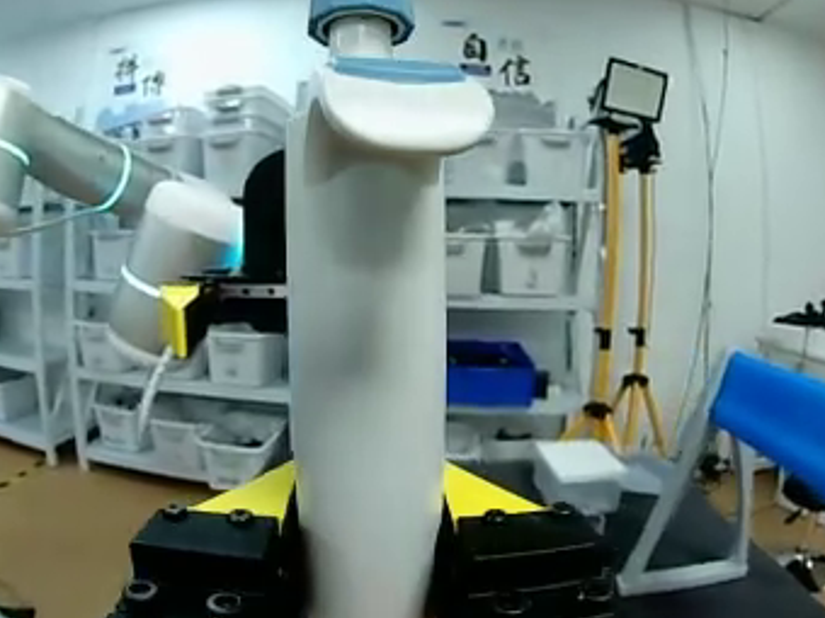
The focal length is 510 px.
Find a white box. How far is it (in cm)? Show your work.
Pixel: (467, 248)
Endpoints: (465, 233), (465, 294)
Size in pixels = 294 - 233 = 61 px
True size ≈ 22.6 cm
Depth = focal length × true size / size in pixels = 510 × 22.6 / 61 = 189.0 cm
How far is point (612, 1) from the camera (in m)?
2.295
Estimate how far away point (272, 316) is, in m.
0.291
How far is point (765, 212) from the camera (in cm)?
225.5
